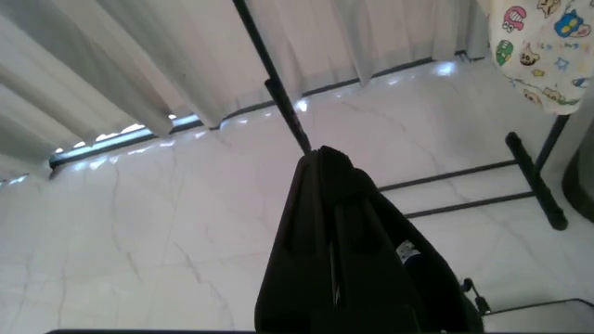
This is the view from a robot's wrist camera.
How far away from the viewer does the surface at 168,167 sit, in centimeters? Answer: Roughly 185.7 centimeters.
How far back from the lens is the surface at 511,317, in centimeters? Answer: 72.1 centimeters.
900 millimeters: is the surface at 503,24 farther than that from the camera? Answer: no
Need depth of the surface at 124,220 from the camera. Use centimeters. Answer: Looks like 173.1 centimeters.
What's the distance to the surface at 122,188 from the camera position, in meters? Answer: The depth is 1.890 meters.
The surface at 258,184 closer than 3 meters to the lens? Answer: yes
